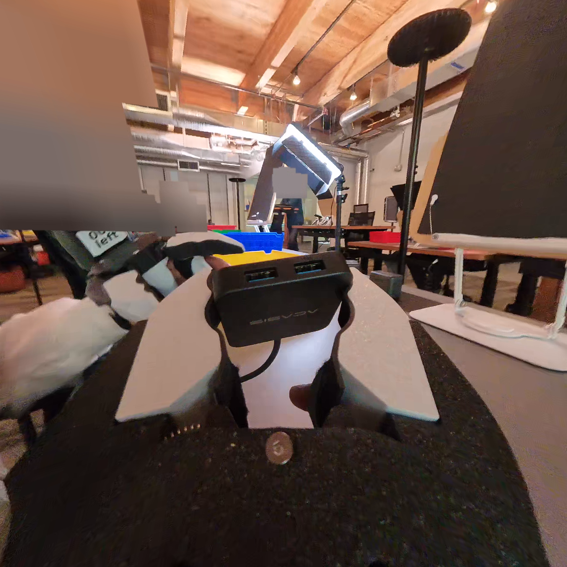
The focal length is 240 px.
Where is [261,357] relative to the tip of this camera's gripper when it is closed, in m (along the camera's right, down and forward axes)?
(-0.030, 0.114, 0.196)

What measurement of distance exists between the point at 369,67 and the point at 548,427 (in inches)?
181.64

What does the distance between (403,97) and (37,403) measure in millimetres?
4610

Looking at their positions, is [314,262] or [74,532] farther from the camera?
[314,262]

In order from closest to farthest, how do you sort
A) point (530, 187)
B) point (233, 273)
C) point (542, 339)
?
point (233, 273), point (530, 187), point (542, 339)

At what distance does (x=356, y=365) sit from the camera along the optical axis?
7.2 centimetres

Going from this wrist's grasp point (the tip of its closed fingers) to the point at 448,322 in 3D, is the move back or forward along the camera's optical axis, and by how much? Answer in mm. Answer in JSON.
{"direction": "forward", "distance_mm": 306}

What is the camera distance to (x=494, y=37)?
43.8 cm

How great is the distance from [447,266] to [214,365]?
200.7cm

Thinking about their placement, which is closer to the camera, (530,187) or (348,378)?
(348,378)

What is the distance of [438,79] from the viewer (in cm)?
295.2

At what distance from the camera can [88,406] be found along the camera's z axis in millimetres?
61

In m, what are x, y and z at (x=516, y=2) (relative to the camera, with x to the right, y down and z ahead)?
(0.411, -0.497, 0.420)

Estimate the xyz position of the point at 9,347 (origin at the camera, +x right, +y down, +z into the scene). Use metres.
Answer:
(-0.323, 0.075, 0.281)

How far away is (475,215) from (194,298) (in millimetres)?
494

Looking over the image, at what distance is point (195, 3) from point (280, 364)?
14.397ft

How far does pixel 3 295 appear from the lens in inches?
117.34

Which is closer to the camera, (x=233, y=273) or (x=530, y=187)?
(x=233, y=273)

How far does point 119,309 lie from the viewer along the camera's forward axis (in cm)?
17.6

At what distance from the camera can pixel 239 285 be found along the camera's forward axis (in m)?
0.094

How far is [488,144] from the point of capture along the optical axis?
16.19 inches

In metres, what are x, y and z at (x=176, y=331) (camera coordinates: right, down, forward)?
(-0.037, 0.017, 0.083)

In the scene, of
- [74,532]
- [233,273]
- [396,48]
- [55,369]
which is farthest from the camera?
[396,48]

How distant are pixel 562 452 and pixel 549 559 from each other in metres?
0.105

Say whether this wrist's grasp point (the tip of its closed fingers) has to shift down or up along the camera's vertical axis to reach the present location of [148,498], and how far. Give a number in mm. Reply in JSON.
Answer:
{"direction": "down", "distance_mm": 47}

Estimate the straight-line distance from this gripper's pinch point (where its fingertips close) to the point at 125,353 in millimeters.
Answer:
90

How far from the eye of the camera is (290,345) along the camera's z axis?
1.227 ft
